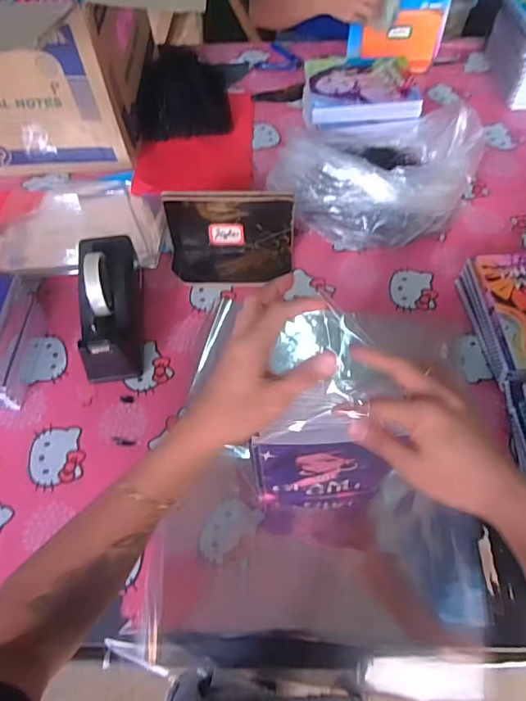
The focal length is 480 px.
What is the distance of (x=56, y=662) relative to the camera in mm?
354

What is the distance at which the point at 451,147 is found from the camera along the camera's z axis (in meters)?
0.76

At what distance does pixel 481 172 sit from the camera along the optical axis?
903 millimetres

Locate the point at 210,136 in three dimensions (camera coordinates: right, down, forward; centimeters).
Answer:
(-10.9, -44.1, 98.4)

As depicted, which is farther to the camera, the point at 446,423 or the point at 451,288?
the point at 451,288

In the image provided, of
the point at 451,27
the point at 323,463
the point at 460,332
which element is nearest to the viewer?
the point at 323,463

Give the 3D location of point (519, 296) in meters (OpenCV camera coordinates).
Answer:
(0.374, -0.078, 0.697)

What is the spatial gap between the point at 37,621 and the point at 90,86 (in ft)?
2.52

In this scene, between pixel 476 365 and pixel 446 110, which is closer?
pixel 476 365

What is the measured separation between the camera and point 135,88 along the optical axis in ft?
3.12

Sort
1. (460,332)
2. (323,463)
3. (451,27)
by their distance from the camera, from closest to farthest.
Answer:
1. (323,463)
2. (460,332)
3. (451,27)

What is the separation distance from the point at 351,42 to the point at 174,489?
110.5cm

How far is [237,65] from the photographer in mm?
1099

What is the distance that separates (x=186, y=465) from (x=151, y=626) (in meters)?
0.28

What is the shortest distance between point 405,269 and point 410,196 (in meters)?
0.12

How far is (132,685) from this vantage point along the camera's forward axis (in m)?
1.28

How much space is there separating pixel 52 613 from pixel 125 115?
0.84 metres

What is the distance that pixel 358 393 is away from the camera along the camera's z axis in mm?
380

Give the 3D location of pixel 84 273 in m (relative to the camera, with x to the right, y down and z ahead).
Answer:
(-0.242, -0.104, 0.648)

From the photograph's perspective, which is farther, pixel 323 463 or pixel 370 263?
pixel 370 263

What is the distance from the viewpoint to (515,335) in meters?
0.66

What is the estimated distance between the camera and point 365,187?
2.354ft

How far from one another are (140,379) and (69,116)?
0.49 meters
